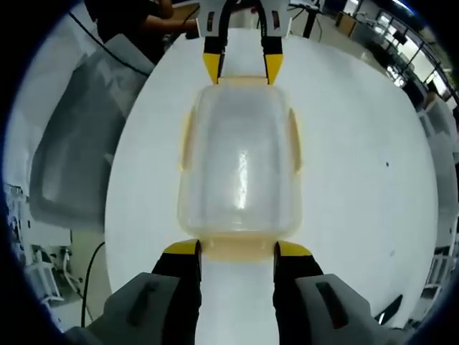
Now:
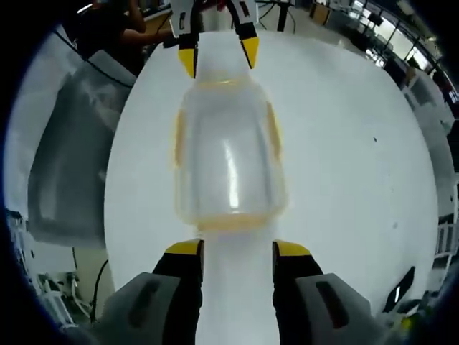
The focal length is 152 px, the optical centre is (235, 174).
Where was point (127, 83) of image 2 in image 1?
[144, 71]
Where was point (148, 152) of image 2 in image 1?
[157, 148]
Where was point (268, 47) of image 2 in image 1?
[293, 52]
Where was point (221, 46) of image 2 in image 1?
[246, 44]
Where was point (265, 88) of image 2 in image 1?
[288, 96]
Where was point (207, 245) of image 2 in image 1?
[207, 254]
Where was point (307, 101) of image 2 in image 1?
[329, 117]
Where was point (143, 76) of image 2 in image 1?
[162, 65]
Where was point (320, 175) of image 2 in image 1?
[332, 197]
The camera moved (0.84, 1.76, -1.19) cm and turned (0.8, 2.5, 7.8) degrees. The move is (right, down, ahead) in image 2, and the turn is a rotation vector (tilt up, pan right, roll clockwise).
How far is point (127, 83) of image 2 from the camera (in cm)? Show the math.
Match in image 1: (144, 71)
Lens distortion: too large to triangulate
Depth: about 28.8 cm
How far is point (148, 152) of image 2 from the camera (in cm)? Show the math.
Match in image 1: (157, 148)
Lens distortion: too large to triangulate
Depth: about 22.9 cm
